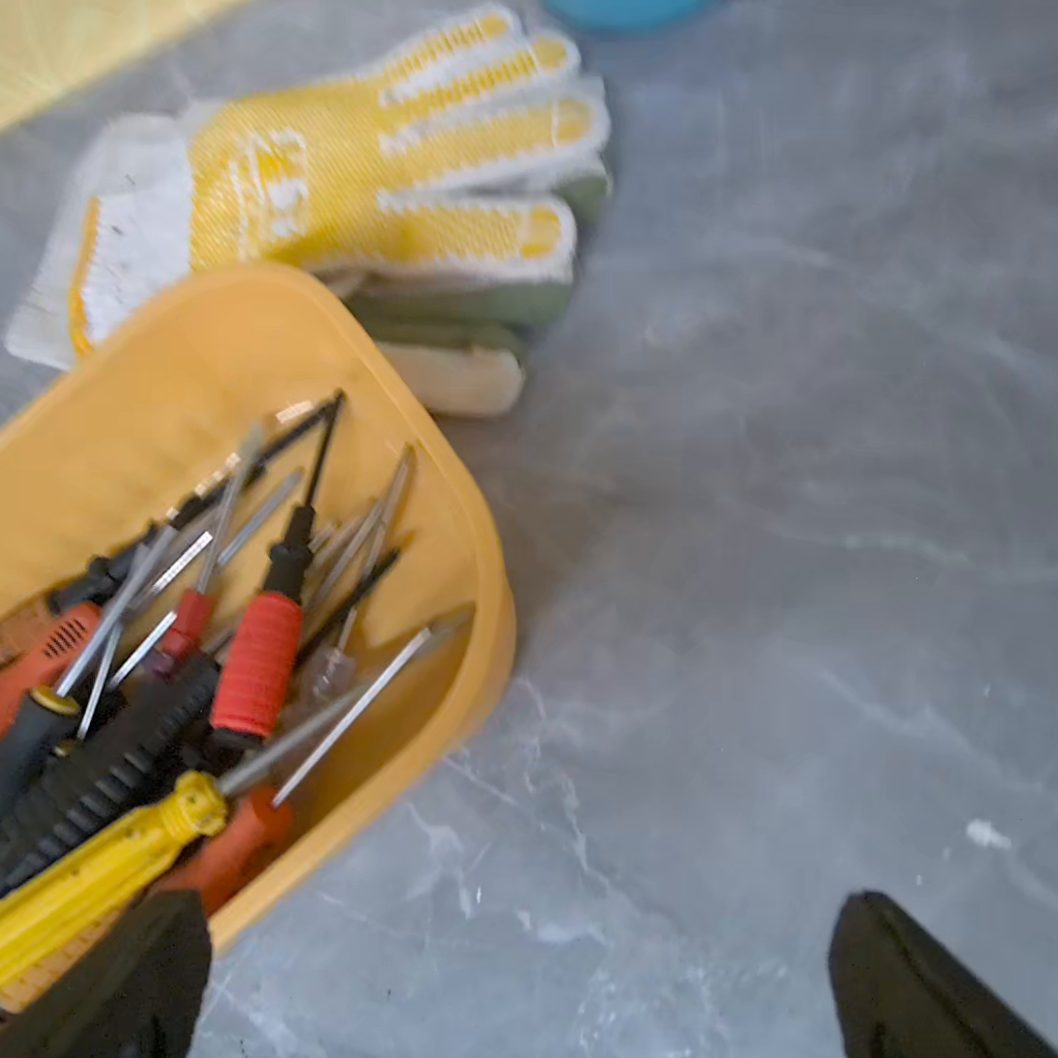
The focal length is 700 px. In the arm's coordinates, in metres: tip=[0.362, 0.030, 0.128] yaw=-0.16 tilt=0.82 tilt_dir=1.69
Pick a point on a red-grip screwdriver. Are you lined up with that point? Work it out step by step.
Red-grip screwdriver: pixel (255, 665)
Spot straight below the gripper: (615, 844)
Gap right in the picture ≈ -0.103 m
Gap up in the picture ≈ 0.047 m
Picture right, in the arm's axes = (cos(yaw), sin(yaw)) = (cos(-0.16), sin(-0.16)) = (0.987, -0.159)
Picture up, in the arm's axes = (-sin(yaw), cos(yaw)) = (0.159, 0.987)
Move = gap right · picture right + gap up · picture up = -0.103 · (0.987, -0.159) + 0.047 · (0.159, 0.987) = (-0.094, 0.063) m
Goal = tip + move = (0.362, 0.030) + (-0.094, 0.063) = (0.268, 0.093) m
Length of the move = √((-0.094)² + 0.063²) = 0.113 m
Lined up (within 0.02 m)? 0.113 ≥ 0.02, so no
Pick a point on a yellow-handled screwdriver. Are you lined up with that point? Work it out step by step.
Yellow-handled screwdriver: pixel (92, 886)
Spot straight below the gripper: (615, 844)
Gap right in the picture ≈ -0.139 m
Gap up in the picture ≈ -0.010 m
Picture right, in the arm's axes = (cos(yaw), sin(yaw)) = (cos(-0.16), sin(-0.16)) = (0.987, -0.159)
Picture up, in the arm's axes = (-sin(yaw), cos(yaw)) = (0.159, 0.987)
Move = gap right · picture right + gap up · picture up = -0.139 · (0.987, -0.159) + (-0.010) · (0.159, 0.987) = (-0.139, 0.012) m
Goal = tip + move = (0.362, 0.030) + (-0.139, 0.012) = (0.223, 0.042) m
Length of the move = √((-0.139)² + 0.012²) = 0.140 m
Lined up (within 0.02 m)? 0.140 ≥ 0.02, so no
